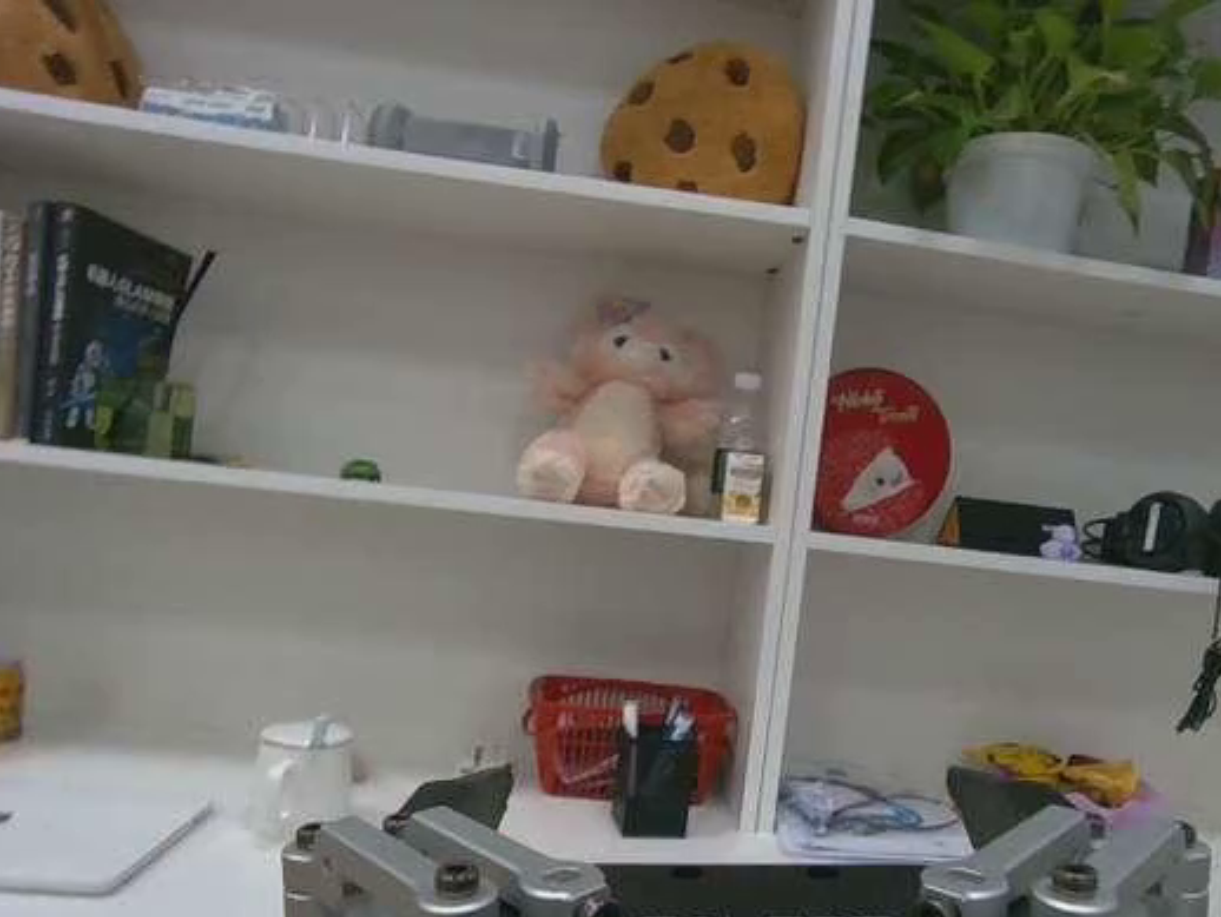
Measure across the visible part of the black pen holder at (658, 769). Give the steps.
Physical size ≈ 8.7 cm
Opposite edges: (616, 769), (696, 769)
Apparent size = 696 − 616 = 80 px
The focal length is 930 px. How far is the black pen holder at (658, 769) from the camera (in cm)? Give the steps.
Distance from the camera = focal length × physical size / apparent size = 930 × 8.7 / 80 = 101.1 cm
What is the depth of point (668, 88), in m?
1.112
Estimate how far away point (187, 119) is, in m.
0.930
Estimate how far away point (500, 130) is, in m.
1.001
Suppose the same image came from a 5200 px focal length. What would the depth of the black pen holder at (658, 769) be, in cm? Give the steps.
Distance from the camera = focal length × physical size / apparent size = 5200 × 8.7 / 80 = 565.5 cm
